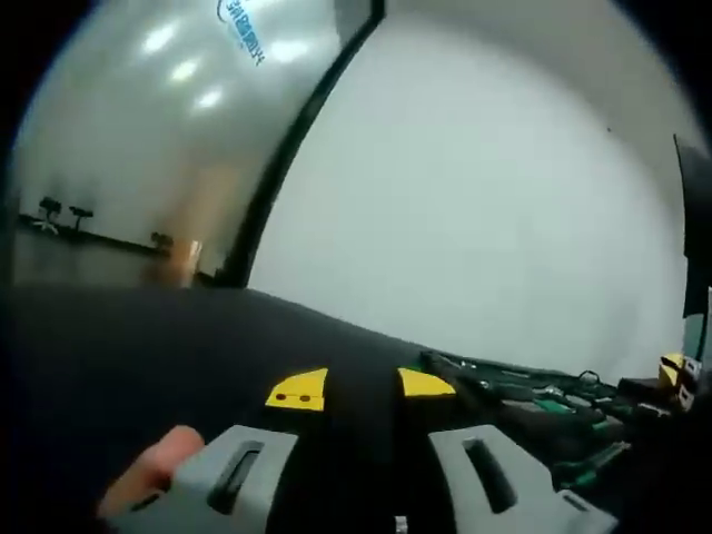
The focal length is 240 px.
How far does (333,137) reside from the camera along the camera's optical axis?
69.7 cm

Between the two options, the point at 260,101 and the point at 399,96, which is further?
the point at 399,96

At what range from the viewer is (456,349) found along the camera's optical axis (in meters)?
0.651

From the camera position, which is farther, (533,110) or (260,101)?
(533,110)

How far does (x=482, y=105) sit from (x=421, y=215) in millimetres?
612

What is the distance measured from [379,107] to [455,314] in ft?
2.461

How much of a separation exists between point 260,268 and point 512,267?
80.5 cm

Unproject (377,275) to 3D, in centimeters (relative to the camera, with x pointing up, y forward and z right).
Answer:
(-2.5, 66.8, 4.7)

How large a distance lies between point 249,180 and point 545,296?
3.505 feet

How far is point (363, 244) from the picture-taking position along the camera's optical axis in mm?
674

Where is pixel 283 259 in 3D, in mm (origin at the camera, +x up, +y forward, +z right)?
(20, 670, -230)

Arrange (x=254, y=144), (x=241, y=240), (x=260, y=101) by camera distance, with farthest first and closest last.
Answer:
(x=241, y=240) → (x=254, y=144) → (x=260, y=101)

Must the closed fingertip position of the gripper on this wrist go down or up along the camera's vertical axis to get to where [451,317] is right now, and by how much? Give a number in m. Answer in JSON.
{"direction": "down", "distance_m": 0.102}

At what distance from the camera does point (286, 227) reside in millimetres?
676

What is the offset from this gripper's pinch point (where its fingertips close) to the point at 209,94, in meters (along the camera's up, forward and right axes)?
(0.398, 0.178, -0.302)

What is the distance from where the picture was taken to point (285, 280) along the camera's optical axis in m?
0.667

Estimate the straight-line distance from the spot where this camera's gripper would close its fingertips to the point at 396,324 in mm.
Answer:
556

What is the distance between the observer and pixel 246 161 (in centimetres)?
55.2

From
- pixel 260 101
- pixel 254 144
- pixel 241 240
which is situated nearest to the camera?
pixel 260 101

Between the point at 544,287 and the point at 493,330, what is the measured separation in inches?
10.74

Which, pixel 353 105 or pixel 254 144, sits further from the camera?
pixel 353 105

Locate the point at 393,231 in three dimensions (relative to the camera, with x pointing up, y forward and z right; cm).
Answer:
(10.0, 67.6, 9.4)

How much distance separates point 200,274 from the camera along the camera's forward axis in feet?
1.747

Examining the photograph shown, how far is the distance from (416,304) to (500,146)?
67.8 cm

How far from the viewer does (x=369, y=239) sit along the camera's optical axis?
26.56 inches

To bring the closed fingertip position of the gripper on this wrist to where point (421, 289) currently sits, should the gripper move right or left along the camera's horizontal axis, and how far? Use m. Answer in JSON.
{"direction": "right", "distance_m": 0.176}

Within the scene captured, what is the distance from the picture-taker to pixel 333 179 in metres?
0.686
